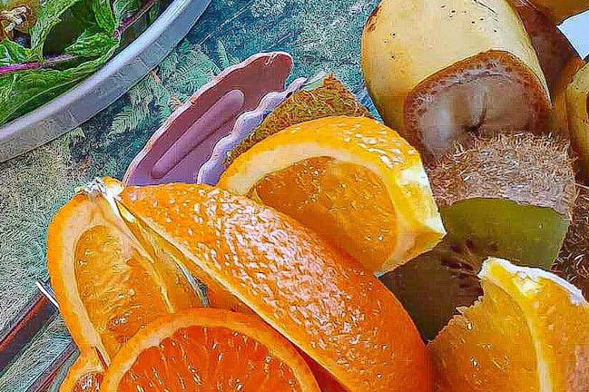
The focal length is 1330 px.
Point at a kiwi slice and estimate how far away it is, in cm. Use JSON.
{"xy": [487, 221], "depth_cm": 28.0}
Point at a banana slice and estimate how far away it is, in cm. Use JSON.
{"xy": [453, 63], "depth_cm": 30.5}
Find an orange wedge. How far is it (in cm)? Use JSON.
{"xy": [301, 298], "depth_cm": 27.3}
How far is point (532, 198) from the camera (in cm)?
27.4
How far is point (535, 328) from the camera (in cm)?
25.7
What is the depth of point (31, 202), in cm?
40.6
